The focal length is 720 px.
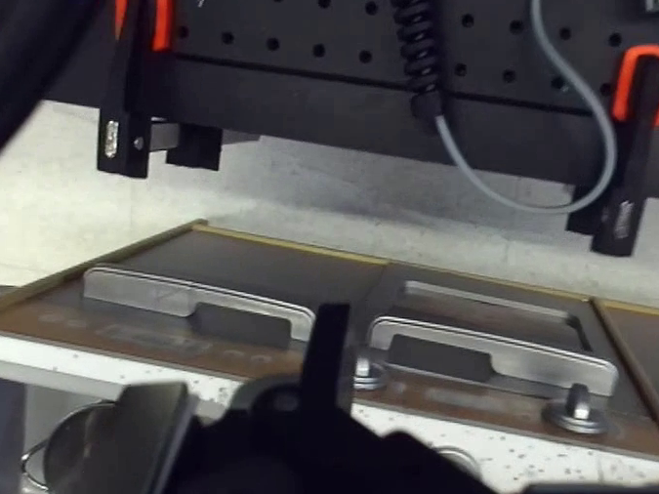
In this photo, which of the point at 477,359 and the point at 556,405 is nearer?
the point at 556,405

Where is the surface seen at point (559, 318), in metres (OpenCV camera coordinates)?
(0.290, 0.091, 0.872)

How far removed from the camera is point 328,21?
0.381 meters

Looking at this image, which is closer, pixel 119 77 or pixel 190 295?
pixel 119 77

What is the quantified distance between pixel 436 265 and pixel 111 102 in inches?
29.18

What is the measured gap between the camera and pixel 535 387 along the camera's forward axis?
645mm

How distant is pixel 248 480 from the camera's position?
0.097m

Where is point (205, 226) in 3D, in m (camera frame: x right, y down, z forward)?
(-0.182, -0.030, 1.112)

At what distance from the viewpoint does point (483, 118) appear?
369 mm

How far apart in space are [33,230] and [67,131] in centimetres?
16.9

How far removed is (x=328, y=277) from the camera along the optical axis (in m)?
0.904

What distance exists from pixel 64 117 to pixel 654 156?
98.2 centimetres

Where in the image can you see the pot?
[69,448]

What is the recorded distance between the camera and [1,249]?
1.209 meters

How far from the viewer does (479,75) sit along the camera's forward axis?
36.4 cm

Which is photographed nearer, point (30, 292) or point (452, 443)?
point (452, 443)

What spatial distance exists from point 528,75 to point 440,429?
30.8 centimetres

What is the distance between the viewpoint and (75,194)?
3.824ft
